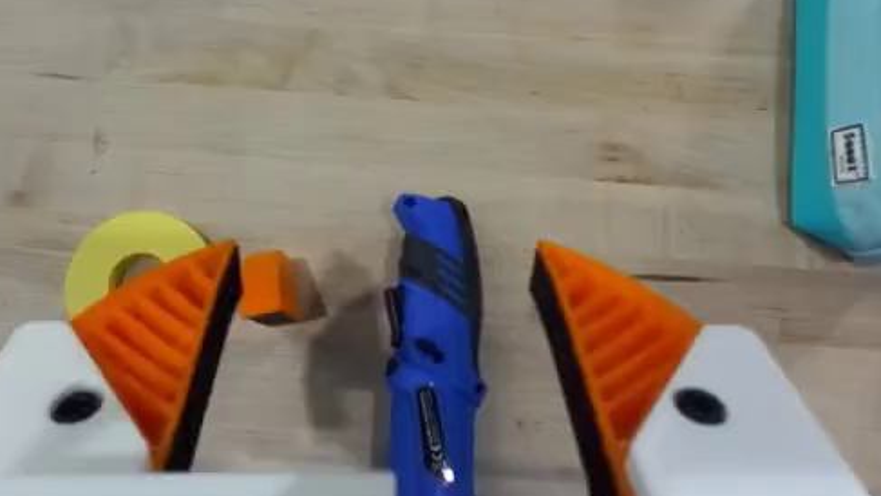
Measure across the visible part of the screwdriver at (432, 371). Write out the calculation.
Actual size ≈ 5.0 cm
Edges: (385, 373), (478, 371)
Size in pixels = √((478 - 385)² + (373 - 371)²) = 93 px
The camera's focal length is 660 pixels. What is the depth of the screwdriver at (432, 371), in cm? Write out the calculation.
Distance from the camera = focal length × actual size / size in pixels = 660 × 5.0 / 93 = 35.5 cm
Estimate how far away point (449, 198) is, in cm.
38.5
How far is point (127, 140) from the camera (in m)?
0.428
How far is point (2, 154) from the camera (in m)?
0.426
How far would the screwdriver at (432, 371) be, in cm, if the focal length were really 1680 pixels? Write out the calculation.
Distance from the camera = focal length × actual size / size in pixels = 1680 × 5.0 / 93 = 90.3 cm
